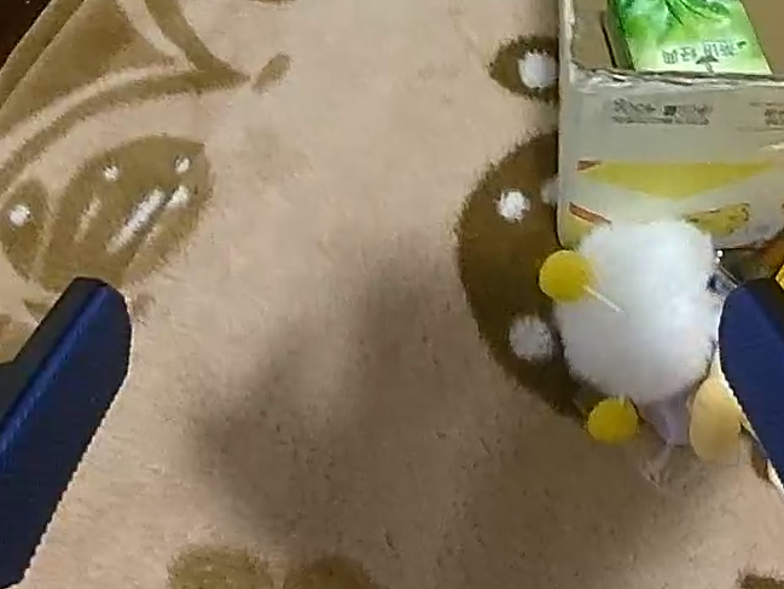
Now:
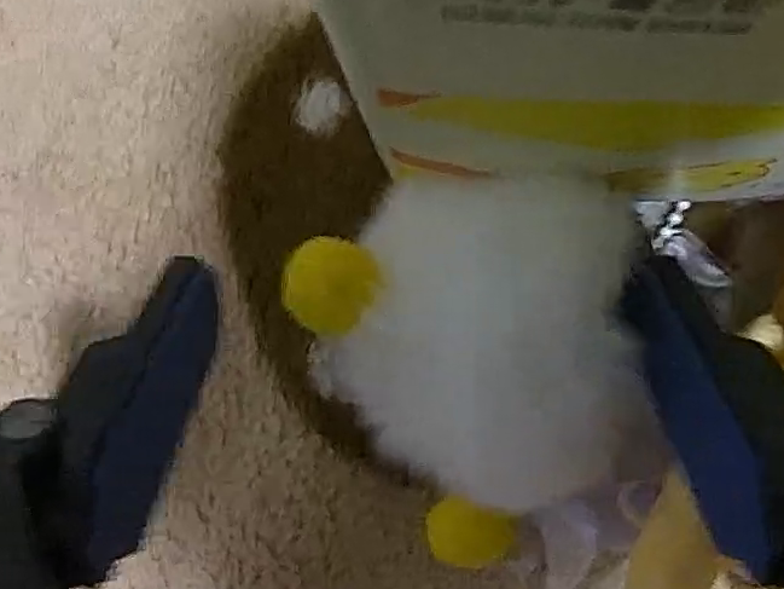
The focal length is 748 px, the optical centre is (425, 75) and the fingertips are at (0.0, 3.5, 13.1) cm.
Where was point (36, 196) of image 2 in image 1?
[337, 256]
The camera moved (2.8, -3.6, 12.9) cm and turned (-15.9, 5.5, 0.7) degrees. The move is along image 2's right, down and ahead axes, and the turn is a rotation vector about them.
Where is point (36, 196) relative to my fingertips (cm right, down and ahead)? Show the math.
In image 1: (337, 256)
Lens distortion: too large to triangulate
Depth by eye ≈ 15.4 cm
Right of the camera ≈ -9.0 cm
Down from the camera ≈ 2.8 cm
From the fingertips = (right, down, depth) - fingertips = (-9.0, 2.8, 15.4) - (0.0, 3.5, 13.1) = (-9.0, -0.7, 2.3) cm
Between the fingers? no
